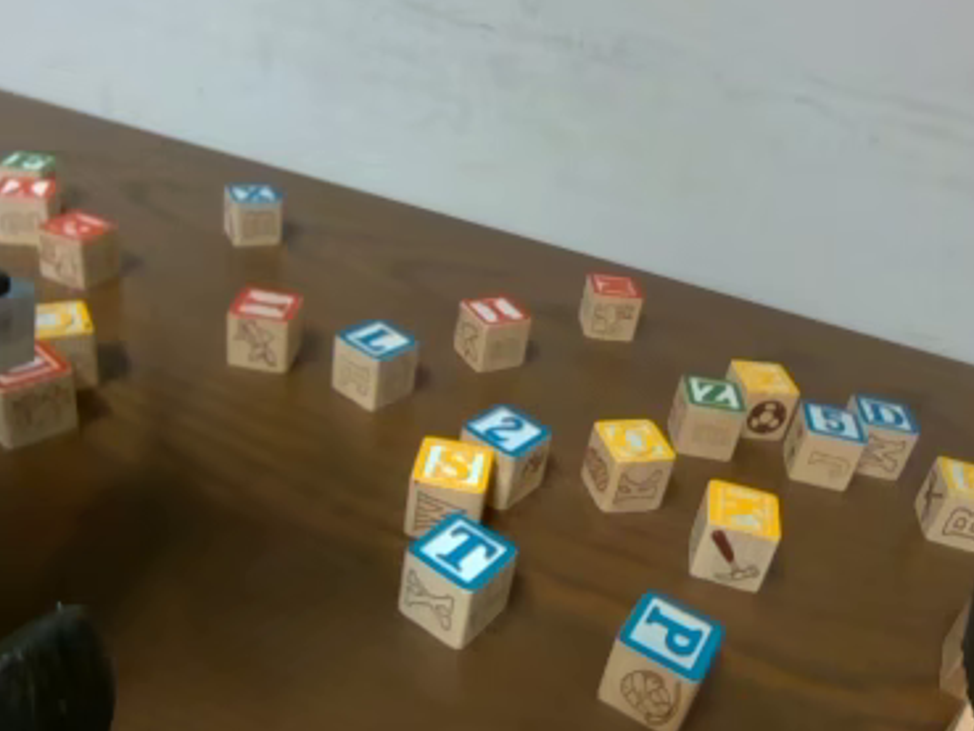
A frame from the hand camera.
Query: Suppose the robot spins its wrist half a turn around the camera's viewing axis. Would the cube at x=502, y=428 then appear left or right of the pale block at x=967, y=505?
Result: Right.
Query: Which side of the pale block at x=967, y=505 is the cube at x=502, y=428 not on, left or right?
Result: Right.
